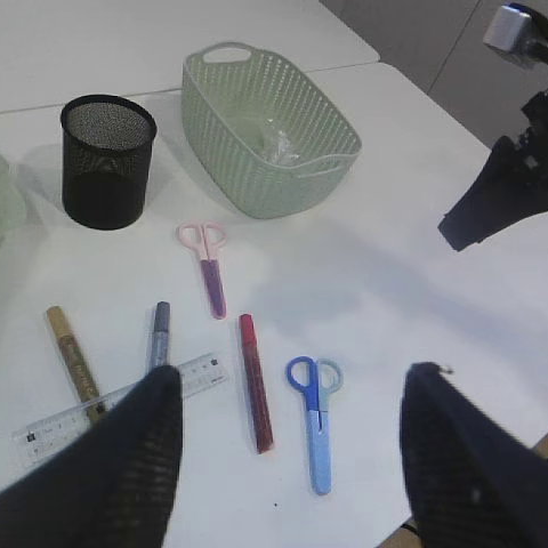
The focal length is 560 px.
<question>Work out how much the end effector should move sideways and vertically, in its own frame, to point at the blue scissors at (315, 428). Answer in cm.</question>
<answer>right 2.3 cm; down 23.4 cm</answer>
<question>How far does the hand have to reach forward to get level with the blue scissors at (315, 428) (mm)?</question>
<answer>about 291 mm</answer>
